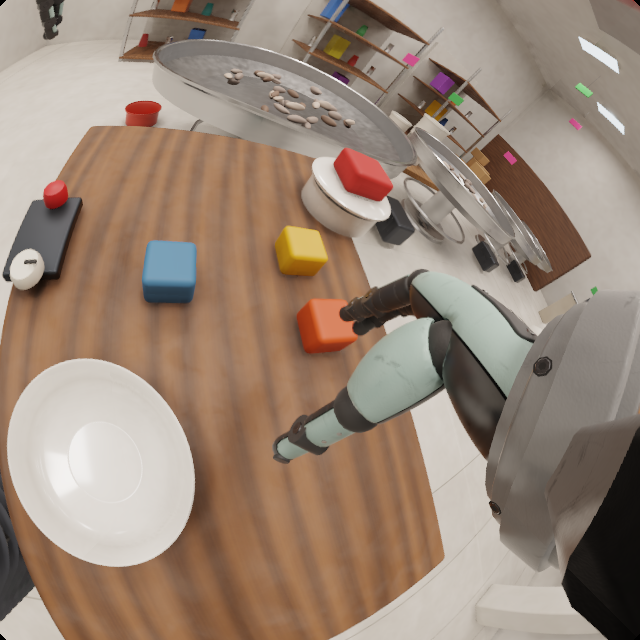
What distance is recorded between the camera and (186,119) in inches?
65.71

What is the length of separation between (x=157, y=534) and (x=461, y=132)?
9.61 m

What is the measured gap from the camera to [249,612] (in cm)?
15.9

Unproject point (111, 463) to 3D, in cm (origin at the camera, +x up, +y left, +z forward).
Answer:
(-13.4, 19.5, 17.4)

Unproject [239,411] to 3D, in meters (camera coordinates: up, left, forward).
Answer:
(-0.098, 0.086, 0.270)

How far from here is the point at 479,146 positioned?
21.968 feet

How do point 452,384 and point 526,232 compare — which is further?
point 526,232

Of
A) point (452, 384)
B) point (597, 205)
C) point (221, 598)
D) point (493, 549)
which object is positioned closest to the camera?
point (452, 384)

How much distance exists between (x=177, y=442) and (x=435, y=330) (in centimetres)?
22.4

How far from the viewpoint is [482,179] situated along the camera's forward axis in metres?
4.99

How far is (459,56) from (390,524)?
8.28 m

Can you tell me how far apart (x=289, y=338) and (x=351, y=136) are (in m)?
1.85

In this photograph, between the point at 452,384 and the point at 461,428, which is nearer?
the point at 452,384

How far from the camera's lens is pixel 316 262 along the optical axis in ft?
1.20

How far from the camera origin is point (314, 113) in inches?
60.80

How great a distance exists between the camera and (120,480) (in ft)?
0.56

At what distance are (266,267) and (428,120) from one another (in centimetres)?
445.8

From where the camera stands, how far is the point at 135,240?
11.16 inches

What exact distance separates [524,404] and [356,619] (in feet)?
1.34

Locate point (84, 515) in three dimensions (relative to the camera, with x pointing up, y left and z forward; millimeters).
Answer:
(-177, 213, 130)

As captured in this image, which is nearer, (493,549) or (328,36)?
(493,549)

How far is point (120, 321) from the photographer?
24.0 cm

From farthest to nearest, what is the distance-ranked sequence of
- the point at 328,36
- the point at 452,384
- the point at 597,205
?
1. the point at 597,205
2. the point at 328,36
3. the point at 452,384
